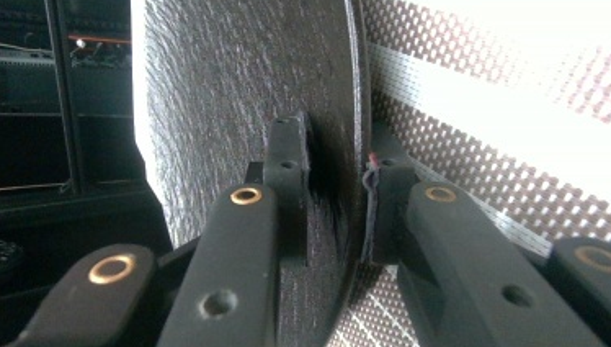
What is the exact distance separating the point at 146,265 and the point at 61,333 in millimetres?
14

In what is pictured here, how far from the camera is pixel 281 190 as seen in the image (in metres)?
0.08

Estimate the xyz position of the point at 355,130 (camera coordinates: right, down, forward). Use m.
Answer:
(0.012, -0.010, 0.085)

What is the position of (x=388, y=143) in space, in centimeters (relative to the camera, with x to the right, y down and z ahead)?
(2.0, -0.7, 8.7)

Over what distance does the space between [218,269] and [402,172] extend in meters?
0.04

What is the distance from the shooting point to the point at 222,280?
53mm

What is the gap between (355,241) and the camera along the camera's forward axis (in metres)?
0.09

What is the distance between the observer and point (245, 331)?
47mm

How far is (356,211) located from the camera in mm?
84

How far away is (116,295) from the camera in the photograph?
0.05 metres

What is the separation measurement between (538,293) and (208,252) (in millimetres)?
49

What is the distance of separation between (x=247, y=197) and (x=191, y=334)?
0.106 feet

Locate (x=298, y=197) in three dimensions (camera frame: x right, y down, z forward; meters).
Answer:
(-0.002, 0.005, 0.078)

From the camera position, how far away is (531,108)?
0.08m

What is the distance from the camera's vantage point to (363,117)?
8.4cm

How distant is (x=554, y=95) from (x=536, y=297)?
47mm

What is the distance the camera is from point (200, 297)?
5.1cm
